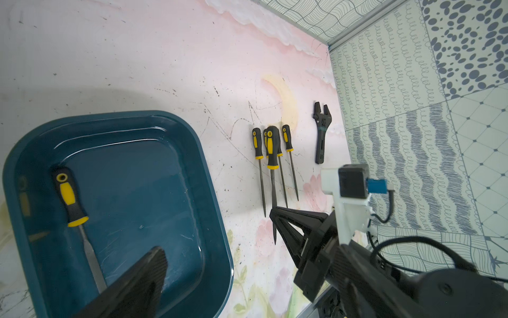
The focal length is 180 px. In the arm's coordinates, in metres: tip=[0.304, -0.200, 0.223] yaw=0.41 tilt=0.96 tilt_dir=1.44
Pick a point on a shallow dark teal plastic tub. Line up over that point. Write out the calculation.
Shallow dark teal plastic tub: at (133, 156)
Going straight down, the gripper lands at: (164, 230)
Offset right in the picture: about -0.054 m
Offset up in the picture: about 0.091 m
Picture right, in the arm's axes = (cos(yaw), sin(yaw)) = (cos(0.41), sin(0.41)) = (0.917, 0.399)
Picture up, in the arm's axes = (-sin(yaw), cos(yaw)) = (-0.399, 0.917)
Move = offset right * picture right + offset up * picture up = -0.054 * (0.917, 0.399) + 0.091 * (-0.399, 0.917) = (-0.086, 0.062) m
Goal = tip + move = (0.304, -0.200) + (-0.086, 0.062) = (0.218, -0.138) m
Length of the move = sqrt((-0.086)^2 + 0.062^2) = 0.106 m
Lined up before the move (within 0.02 m)? 0.106 >= 0.02, so no
